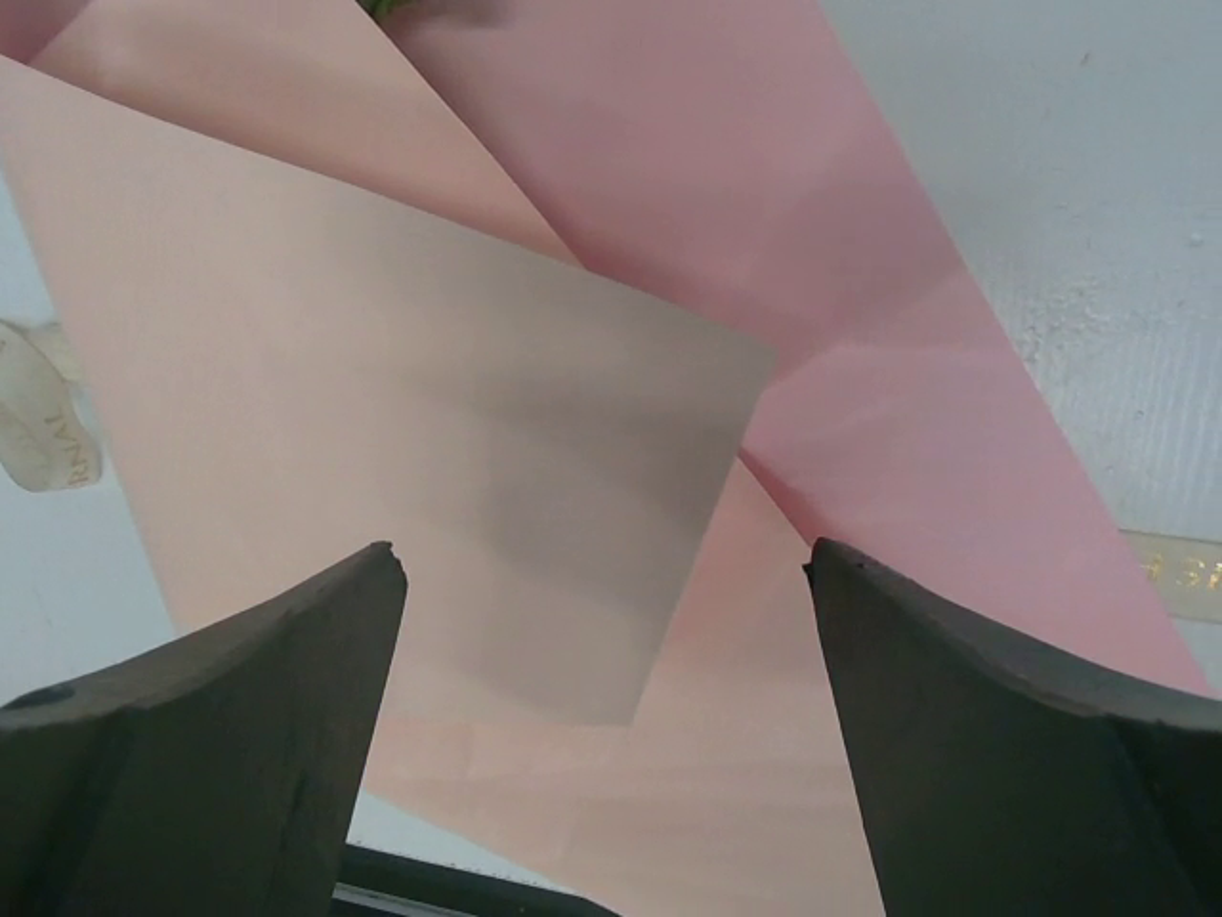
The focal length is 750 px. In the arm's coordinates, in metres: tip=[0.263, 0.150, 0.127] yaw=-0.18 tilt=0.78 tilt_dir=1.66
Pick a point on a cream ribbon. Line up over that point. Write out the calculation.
Cream ribbon: at (48, 449)
Where the gripper would land: (693, 476)
Offset right in the picture ≈ -0.290 m
Offset up in the picture ≈ 0.001 m
Picture right, in the arm's axes = (cos(yaw), sin(yaw)) = (cos(-0.18), sin(-0.18)) = (0.984, -0.179)
Picture up, in the arm's axes = (-sin(yaw), cos(yaw)) = (0.179, 0.984)
Move = offset right * picture right + offset up * picture up = -0.290 * (0.984, -0.179) + 0.001 * (0.179, 0.984) = (-0.285, 0.053) m
New position = tip + move = (0.263, 0.150) + (-0.285, 0.053) = (-0.022, 0.203) m
Length of the move = sqrt((-0.285)^2 + 0.053^2) = 0.290 m
Lined up before moving (within 0.02 m)? 0.290 >= 0.02, so no
